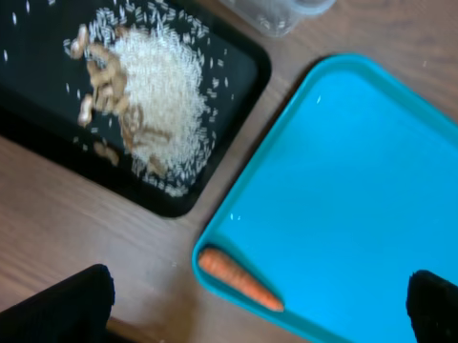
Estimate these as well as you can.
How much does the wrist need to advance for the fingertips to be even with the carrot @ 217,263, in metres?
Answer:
0.190 metres along the approach axis.
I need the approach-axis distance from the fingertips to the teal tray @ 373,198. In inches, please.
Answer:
The teal tray @ 373,198 is 9.2 inches ahead.
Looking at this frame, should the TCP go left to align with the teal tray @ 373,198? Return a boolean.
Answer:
False
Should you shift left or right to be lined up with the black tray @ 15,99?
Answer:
Left, no doubt.
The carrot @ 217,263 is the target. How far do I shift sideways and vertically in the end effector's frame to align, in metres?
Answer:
To line the gripper up with the carrot @ 217,263 in its own frame, it should move 0.048 metres to the left and 0.167 metres down.
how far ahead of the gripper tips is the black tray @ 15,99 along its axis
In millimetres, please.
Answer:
The black tray @ 15,99: 228 millimetres.
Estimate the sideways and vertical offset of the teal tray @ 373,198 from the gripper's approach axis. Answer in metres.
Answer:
The gripper should go 0.128 metres to the right and 0.111 metres down.
